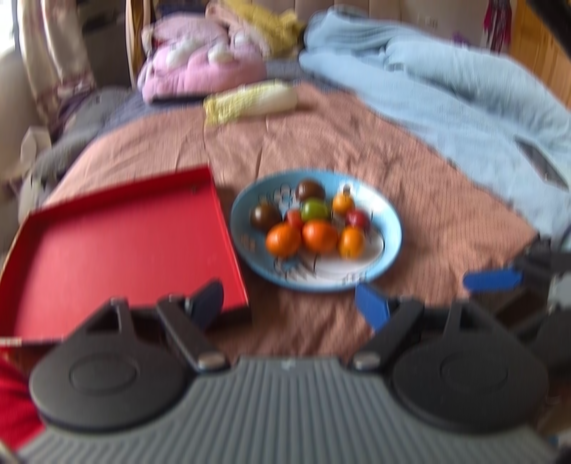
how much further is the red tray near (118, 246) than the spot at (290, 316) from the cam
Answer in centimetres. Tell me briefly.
By about 5.2 centimetres.
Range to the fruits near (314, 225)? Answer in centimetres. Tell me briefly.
28.1 centimetres from the camera.
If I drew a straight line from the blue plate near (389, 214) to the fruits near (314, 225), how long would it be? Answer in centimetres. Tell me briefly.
The distance is about 10.6 centimetres.
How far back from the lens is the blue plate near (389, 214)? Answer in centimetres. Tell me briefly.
That's 31.8 centimetres.
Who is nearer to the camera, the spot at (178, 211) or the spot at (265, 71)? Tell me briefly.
The spot at (178, 211) is the nearer one.
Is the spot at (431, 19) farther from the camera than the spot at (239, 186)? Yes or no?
Yes.
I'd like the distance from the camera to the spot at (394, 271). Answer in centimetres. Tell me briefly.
27.0 centimetres or so.
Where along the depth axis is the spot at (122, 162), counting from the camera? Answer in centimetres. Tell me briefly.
Roughly 41.7 centimetres from the viewpoint.
